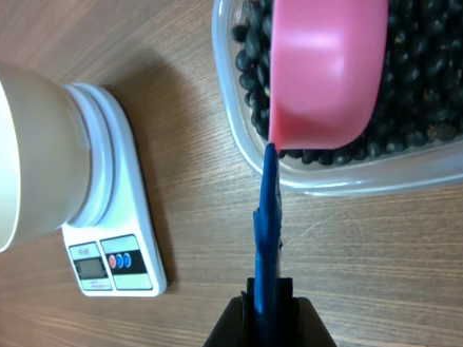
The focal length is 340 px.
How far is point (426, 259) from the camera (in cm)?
18.9
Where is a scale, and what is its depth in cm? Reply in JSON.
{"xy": [109, 235], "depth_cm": 33.3}
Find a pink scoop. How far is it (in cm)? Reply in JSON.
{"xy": [329, 32], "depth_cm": 9.8}
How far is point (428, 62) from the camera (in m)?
0.14
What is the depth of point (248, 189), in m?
0.26
